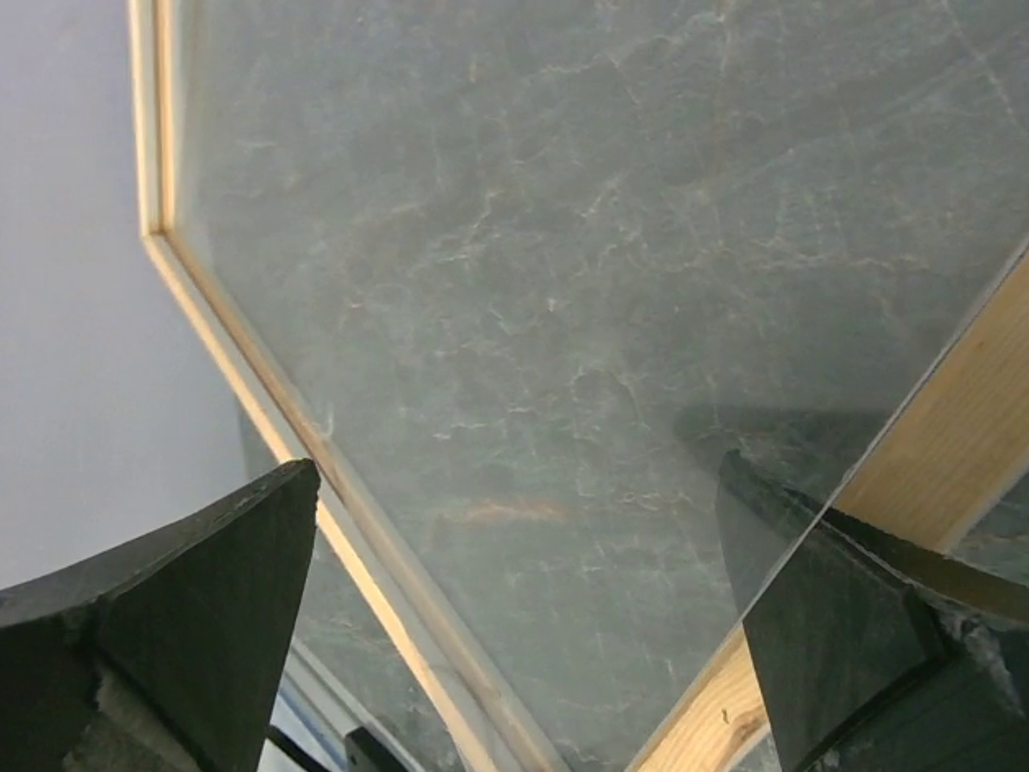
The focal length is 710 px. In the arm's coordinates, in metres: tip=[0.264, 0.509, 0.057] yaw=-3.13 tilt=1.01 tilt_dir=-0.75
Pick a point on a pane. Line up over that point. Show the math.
Pane: pixel (602, 237)
Where the gripper would land: (657, 430)
Error right in the picture ~ -0.018 m
Error up in the picture ~ 0.047 m
Picture right, in the arm's axes = (cos(yaw), sin(yaw)) = (cos(-3.13), sin(-3.13)) = (-1.000, -0.012)
Picture up, in the arm's axes = (-sin(yaw), cos(yaw)) = (0.012, -1.000)
Move = error right * picture right + error up * picture up = -0.018 * (-1.000, -0.012) + 0.047 * (0.012, -1.000) = (0.019, -0.047) m
Goal = tip + move = (0.264, 0.509) + (0.019, -0.047) = (0.283, 0.462) m
Length of the move = sqrt(0.019**2 + (-0.047)**2) = 0.051 m
Lined up to begin with (within 0.02 m)? 0.051 >= 0.02, so no
